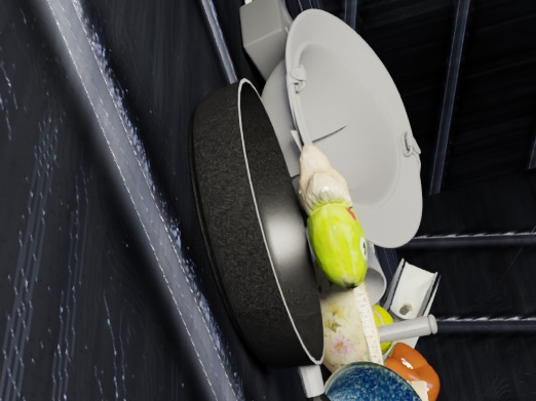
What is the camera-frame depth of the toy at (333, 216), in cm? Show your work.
Edges: (309, 143), (352, 288)
Actual span across the line of sight ≈ 12.0 cm
Apparent span = √((352 − 309)² + (288 − 143)²) = 151 px
Focal length ≈ 940 px
Depth = focal length × actual span / apparent span = 940 × 12.0 / 151 = 74.7 cm
